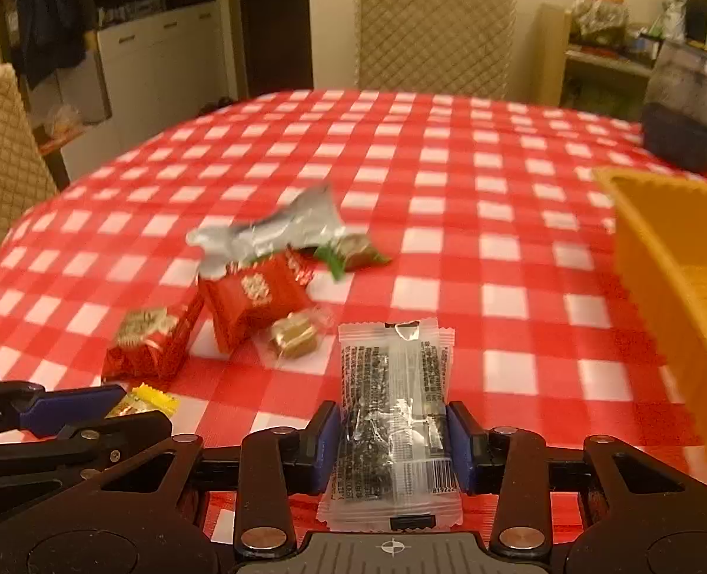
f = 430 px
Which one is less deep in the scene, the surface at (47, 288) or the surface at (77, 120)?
the surface at (47, 288)
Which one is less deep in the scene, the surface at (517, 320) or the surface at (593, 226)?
the surface at (517, 320)
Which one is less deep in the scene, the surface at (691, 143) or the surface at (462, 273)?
the surface at (462, 273)
